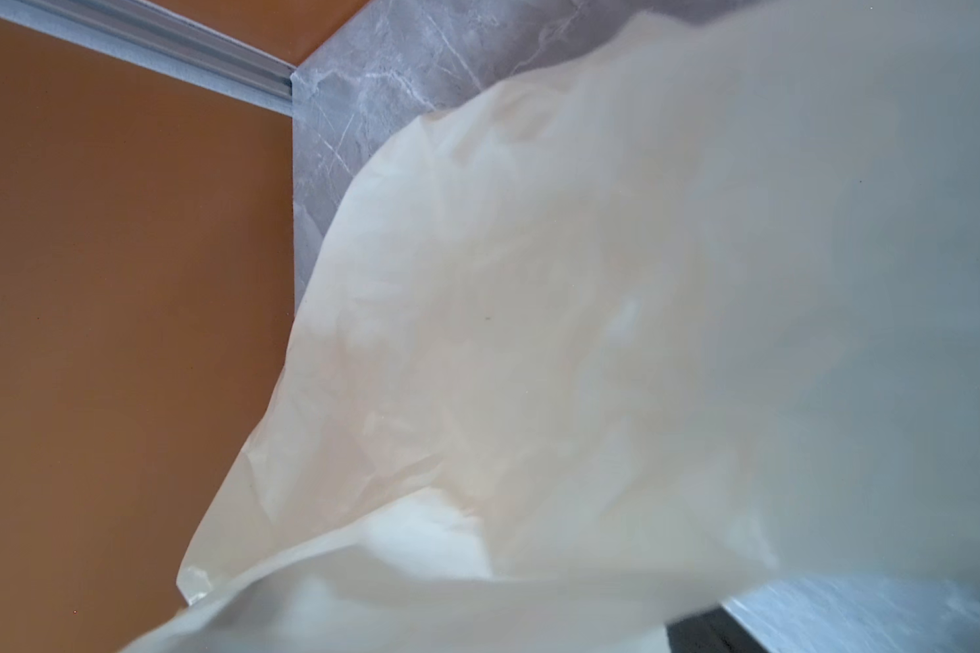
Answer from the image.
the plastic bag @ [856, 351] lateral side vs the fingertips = Right.
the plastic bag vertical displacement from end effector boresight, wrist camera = Up 1.3 cm.
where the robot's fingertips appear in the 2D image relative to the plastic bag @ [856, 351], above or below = Below.
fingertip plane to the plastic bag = 8.5 cm.
